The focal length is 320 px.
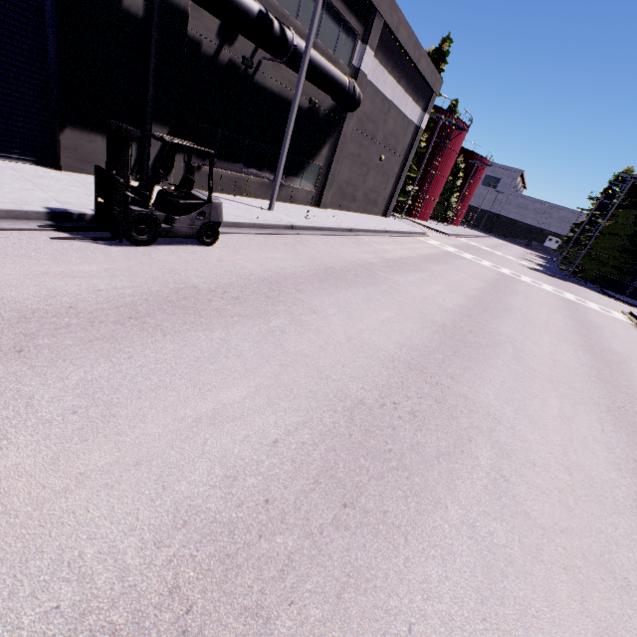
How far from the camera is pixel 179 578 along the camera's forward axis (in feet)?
7.04

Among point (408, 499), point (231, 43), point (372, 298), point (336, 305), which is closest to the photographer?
point (408, 499)

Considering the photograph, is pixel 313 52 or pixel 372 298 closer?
pixel 372 298

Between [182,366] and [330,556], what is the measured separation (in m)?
2.64

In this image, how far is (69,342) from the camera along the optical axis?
3.76m

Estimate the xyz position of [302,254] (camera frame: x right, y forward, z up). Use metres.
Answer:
(-0.53, 10.35, 2.09)

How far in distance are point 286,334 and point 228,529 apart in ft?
10.7

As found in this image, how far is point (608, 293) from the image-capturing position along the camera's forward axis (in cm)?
2973

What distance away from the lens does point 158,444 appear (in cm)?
296

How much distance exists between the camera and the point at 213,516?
8.39 ft

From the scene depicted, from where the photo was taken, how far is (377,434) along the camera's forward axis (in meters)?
3.97

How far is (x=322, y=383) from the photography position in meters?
4.55

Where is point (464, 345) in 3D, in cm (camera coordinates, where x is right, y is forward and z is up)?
(344, 752, -65)

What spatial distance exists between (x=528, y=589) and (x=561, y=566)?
611 millimetres

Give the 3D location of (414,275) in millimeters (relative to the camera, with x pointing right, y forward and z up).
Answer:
(3824, 12680, 1724)

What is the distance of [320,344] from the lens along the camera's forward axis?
551cm

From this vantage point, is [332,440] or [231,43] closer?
[332,440]

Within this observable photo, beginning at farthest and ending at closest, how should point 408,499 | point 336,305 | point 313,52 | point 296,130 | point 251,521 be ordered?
point 296,130, point 313,52, point 336,305, point 408,499, point 251,521

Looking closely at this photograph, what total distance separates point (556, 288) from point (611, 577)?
2536cm

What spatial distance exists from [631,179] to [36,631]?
4349cm

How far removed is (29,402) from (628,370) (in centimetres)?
1411

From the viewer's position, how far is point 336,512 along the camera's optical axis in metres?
2.90

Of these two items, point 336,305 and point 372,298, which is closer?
point 336,305
